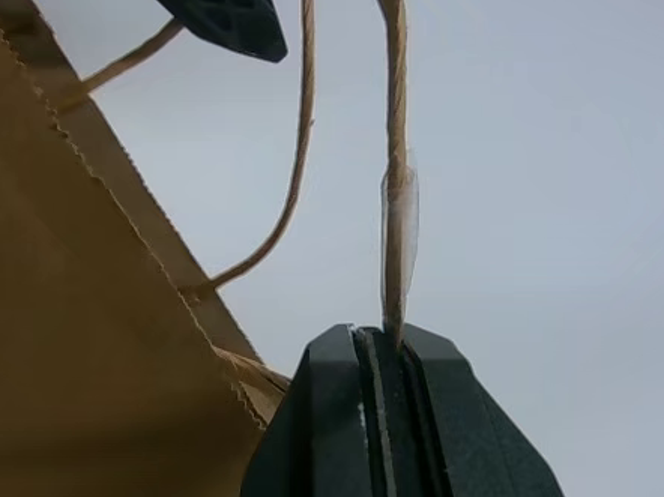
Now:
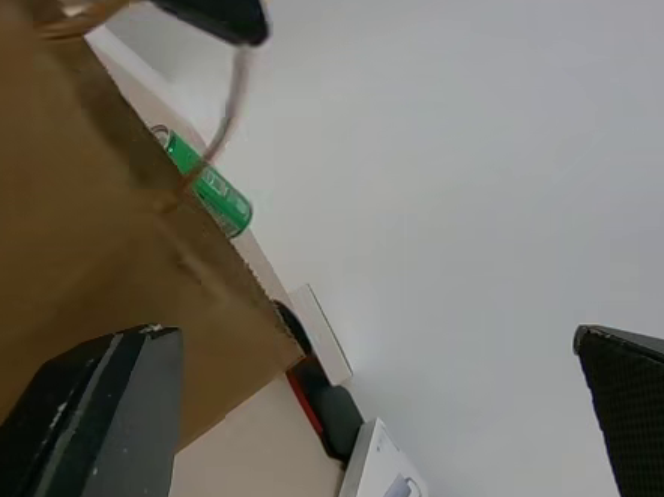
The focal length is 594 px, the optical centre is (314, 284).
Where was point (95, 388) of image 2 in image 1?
on the gripper
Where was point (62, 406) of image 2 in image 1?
on the gripper
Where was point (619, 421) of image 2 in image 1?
on the gripper
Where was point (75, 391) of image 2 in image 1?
on the gripper
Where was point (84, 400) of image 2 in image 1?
on the gripper
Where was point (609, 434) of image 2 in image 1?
on the gripper
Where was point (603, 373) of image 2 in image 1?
on the gripper
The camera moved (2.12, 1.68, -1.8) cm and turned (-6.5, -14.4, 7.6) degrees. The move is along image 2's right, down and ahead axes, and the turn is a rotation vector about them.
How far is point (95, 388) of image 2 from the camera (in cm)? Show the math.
In image 1: it moves with the camera, so can't triangulate
Estimated depth ≈ 7.0 cm
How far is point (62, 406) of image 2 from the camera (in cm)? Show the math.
In image 1: it moves with the camera, so can't triangulate
Estimated depth ≈ 6.7 cm
